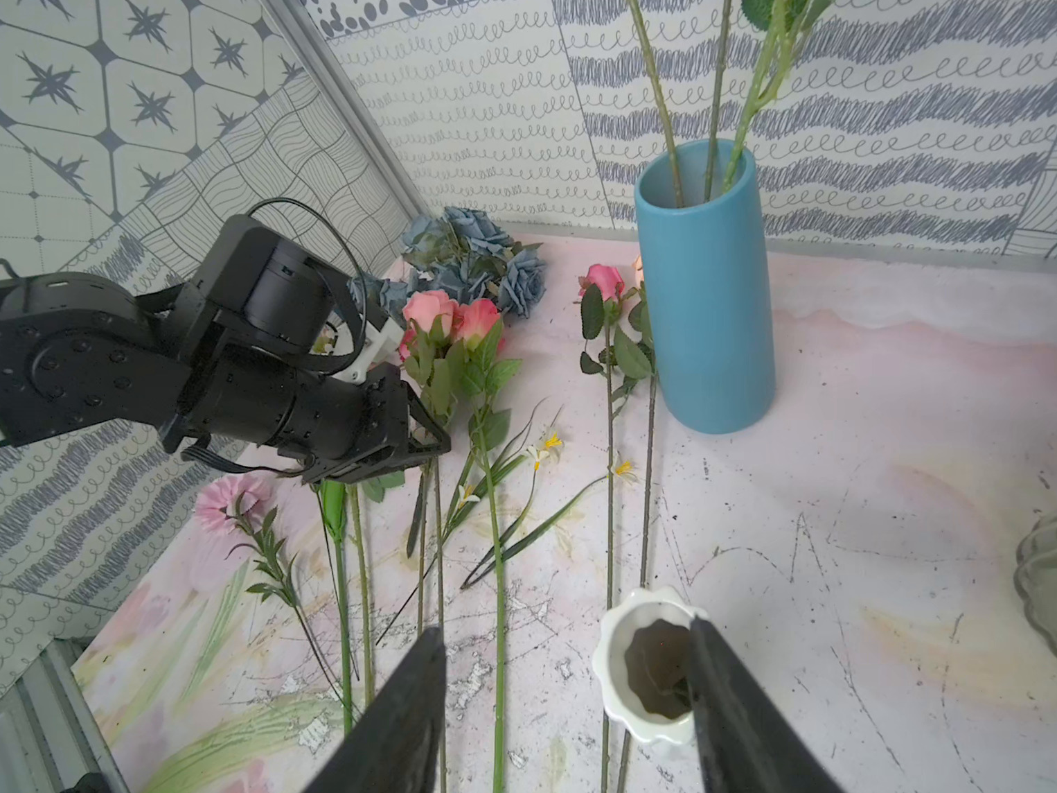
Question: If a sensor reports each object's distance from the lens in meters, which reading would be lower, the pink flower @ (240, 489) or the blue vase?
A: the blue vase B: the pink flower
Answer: A: the blue vase

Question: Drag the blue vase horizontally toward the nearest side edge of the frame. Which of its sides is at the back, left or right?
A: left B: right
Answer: A: left

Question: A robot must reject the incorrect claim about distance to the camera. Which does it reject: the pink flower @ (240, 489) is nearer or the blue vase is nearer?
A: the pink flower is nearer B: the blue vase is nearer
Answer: A: the pink flower is nearer

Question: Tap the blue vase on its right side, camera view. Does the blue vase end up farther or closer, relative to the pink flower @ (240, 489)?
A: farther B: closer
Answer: B: closer

